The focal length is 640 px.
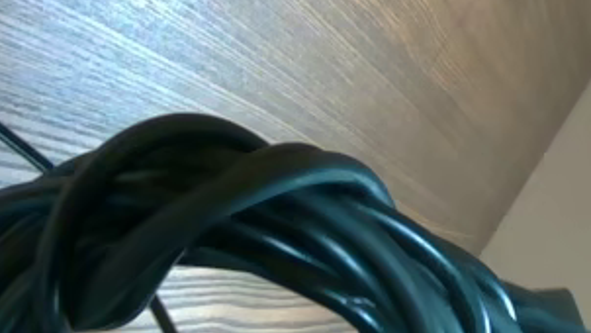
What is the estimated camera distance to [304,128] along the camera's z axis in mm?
421

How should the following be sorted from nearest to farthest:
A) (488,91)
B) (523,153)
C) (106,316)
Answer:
(106,316) → (488,91) → (523,153)

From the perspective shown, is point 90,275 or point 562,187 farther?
point 562,187

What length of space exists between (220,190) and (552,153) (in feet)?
2.95

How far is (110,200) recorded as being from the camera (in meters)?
0.09

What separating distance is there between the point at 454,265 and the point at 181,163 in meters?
0.04

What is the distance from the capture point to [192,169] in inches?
3.54

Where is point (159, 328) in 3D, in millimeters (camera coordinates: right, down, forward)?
(-84, 103, 422)

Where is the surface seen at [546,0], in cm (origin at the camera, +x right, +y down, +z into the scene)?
(24.9, -16.6, 60.3)

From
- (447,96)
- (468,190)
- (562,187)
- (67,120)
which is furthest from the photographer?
(562,187)

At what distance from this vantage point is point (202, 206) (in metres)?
0.08

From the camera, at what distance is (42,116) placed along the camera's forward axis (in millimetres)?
282

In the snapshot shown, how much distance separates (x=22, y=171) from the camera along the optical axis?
29.1 cm

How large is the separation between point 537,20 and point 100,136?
46.2 cm

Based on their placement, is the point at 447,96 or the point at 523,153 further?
the point at 523,153

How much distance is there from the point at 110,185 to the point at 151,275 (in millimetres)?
14

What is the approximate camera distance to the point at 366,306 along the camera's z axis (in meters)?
0.09

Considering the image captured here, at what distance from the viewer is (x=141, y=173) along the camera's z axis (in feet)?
0.29

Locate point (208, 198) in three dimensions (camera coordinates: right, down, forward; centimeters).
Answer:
(-1.0, 0.4, 8.1)

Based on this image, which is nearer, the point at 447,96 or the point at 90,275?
the point at 90,275

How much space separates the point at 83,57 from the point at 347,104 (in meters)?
0.20

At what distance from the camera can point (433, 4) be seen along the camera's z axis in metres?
0.45

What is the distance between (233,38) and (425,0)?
0.17m
